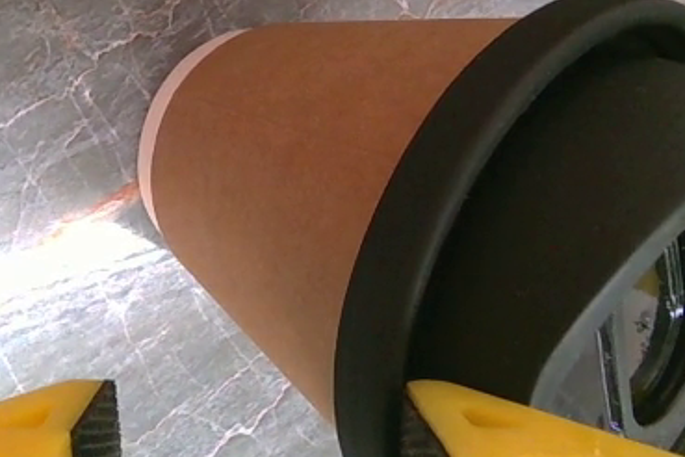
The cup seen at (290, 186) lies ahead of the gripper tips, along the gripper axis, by 0.023 m.
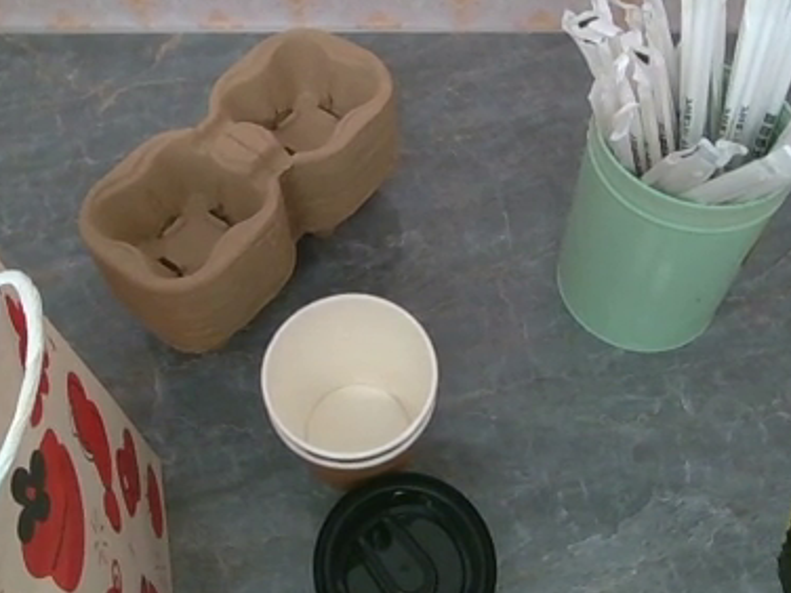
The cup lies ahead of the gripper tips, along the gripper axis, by 0.328 m.
